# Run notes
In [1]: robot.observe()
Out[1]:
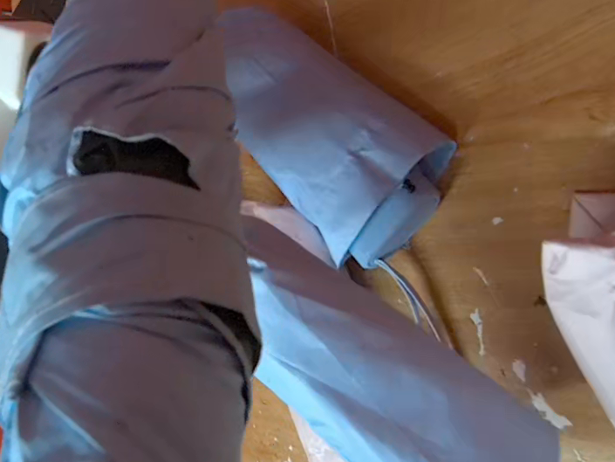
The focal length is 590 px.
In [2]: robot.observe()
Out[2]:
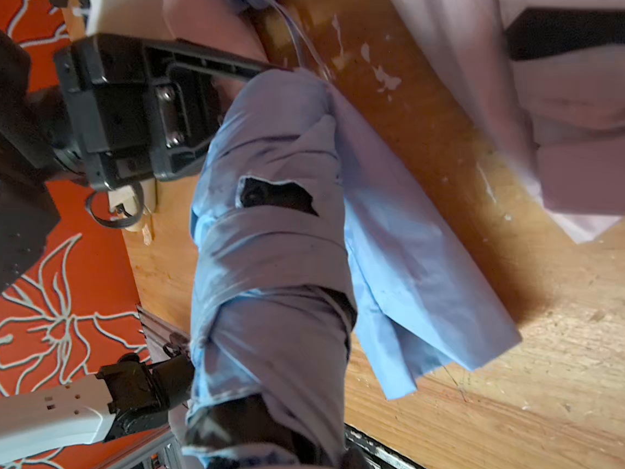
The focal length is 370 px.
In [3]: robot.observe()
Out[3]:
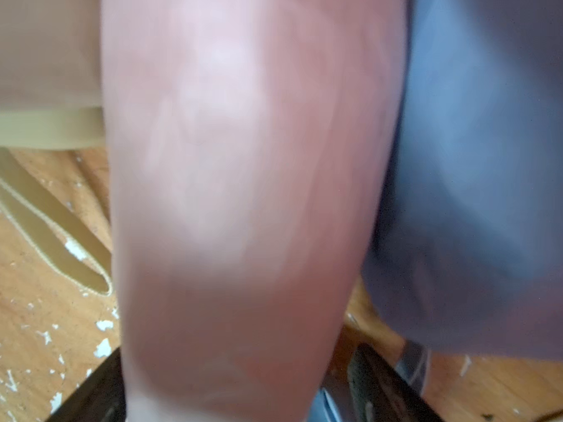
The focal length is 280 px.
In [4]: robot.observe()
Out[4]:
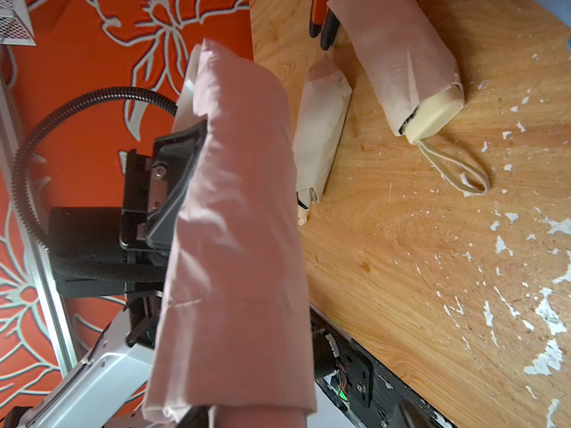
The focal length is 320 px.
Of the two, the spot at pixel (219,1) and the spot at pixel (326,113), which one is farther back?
the spot at pixel (219,1)
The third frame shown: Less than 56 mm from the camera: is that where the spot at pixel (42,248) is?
no
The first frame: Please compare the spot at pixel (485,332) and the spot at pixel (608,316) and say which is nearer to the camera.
the spot at pixel (608,316)
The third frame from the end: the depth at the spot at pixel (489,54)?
148 mm
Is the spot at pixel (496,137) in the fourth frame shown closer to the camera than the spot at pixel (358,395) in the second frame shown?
yes
